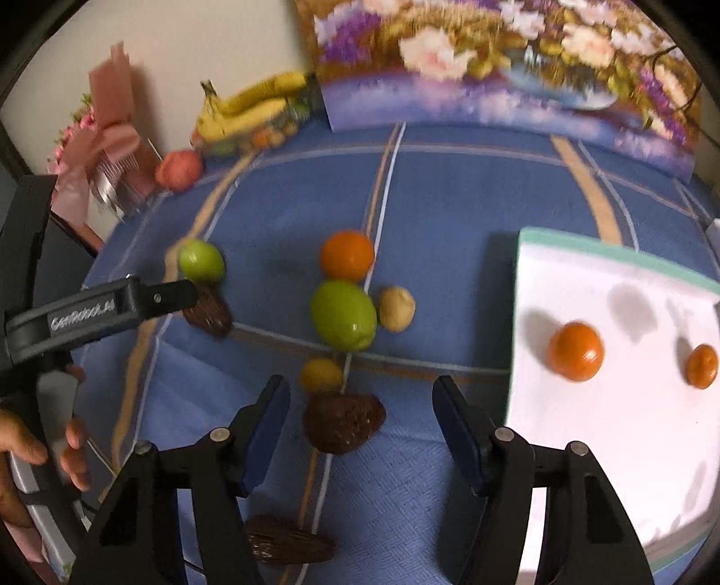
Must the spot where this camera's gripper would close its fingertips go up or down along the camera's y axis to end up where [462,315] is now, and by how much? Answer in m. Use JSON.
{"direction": "up", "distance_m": 0.032}

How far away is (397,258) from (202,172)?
0.392 meters

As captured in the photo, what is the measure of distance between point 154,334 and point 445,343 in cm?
27.3

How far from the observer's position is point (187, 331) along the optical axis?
0.217 m

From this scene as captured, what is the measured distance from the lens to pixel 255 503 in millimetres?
139

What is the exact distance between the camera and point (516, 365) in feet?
0.465

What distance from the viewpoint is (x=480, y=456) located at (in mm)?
62

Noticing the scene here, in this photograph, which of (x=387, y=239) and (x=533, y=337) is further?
(x=387, y=239)

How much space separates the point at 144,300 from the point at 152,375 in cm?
15.0

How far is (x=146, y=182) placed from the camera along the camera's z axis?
37.7 centimetres

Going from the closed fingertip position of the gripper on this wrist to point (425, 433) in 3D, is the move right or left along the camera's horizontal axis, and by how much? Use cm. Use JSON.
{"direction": "right", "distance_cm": 3.6}

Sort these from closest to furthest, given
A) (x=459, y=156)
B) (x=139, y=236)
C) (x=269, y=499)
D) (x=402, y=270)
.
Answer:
1. (x=269, y=499)
2. (x=402, y=270)
3. (x=459, y=156)
4. (x=139, y=236)

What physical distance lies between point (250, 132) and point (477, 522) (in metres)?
0.478

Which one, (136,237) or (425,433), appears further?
(136,237)

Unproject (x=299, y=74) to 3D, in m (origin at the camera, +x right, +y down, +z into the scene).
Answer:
(-0.078, -0.309, 0.261)

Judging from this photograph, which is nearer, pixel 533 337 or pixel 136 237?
pixel 533 337

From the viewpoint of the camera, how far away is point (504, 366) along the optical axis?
0.478 ft

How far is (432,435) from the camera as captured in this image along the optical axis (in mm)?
139

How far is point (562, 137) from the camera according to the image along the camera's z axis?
224 millimetres

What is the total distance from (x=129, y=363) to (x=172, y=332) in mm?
80

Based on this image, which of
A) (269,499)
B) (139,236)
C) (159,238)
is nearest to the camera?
(269,499)

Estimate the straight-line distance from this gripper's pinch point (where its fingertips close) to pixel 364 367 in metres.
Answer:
0.038

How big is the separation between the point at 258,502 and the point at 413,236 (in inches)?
8.64

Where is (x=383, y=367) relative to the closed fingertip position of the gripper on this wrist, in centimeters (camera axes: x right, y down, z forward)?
(1.4, -0.1, 3.5)

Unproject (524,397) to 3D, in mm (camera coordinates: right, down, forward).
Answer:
(95, 51, 132)

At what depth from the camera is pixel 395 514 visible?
0.122 metres

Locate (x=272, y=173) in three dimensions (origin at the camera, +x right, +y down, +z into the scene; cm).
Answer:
(-10.6, -16.6, 29.8)
